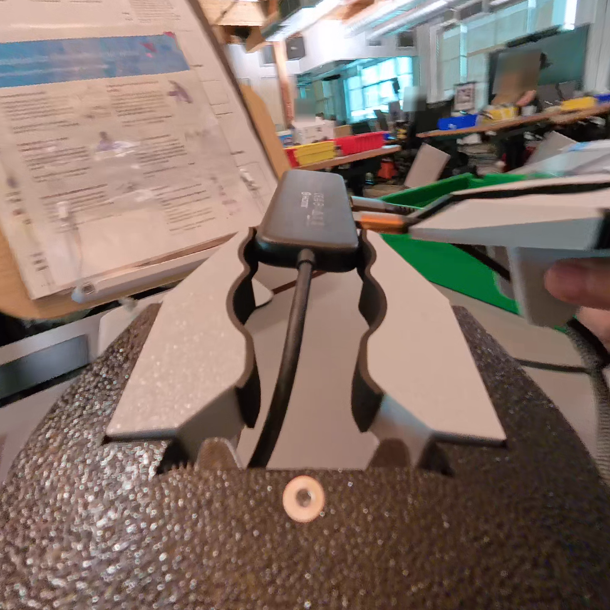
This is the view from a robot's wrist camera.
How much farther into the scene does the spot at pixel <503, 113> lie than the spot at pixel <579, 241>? Around 2.92m, I think.
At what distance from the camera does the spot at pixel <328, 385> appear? About 0.31m.
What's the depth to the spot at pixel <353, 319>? The spot at pixel <353, 319> sits about 0.40m away.
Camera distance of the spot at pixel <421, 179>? 3.28m, roughly.
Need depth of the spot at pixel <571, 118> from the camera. About 3.05m from the camera.
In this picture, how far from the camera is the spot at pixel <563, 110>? The spot at pixel <563, 110> sits about 3.33m away.
